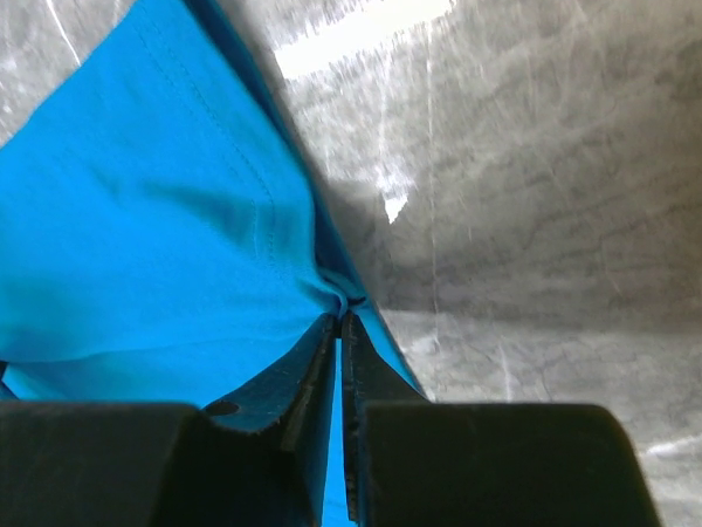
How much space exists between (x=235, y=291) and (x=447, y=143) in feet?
0.339

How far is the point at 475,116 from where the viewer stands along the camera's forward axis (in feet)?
0.358

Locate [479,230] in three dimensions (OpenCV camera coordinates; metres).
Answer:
(0.035, -0.009, 0.124)

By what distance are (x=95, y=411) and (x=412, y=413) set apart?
0.077 ft

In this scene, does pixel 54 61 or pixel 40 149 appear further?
pixel 40 149

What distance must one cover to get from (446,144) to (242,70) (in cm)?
6.0

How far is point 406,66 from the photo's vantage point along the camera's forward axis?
110 mm

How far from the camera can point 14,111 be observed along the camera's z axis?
18.4cm

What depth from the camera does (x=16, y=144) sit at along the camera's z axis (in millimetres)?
188

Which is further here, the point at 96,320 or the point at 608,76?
the point at 96,320

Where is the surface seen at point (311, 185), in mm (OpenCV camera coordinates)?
(-12, -23, 139)

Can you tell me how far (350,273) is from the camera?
15.1cm

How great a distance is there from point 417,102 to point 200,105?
0.222ft

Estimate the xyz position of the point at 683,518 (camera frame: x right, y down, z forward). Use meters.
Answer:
(0.109, 0.083, 0.147)

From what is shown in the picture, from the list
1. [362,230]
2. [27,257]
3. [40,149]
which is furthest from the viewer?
[27,257]

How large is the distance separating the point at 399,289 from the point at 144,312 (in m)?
0.136

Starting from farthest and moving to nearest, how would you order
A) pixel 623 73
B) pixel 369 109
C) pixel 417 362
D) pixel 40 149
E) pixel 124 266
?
pixel 124 266
pixel 40 149
pixel 417 362
pixel 369 109
pixel 623 73

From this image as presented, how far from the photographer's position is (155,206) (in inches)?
6.87

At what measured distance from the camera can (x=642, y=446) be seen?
0.139 m

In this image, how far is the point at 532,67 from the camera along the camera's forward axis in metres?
0.098

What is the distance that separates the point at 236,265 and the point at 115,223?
6.2 cm

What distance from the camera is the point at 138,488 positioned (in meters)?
0.030

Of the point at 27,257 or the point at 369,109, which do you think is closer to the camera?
the point at 369,109
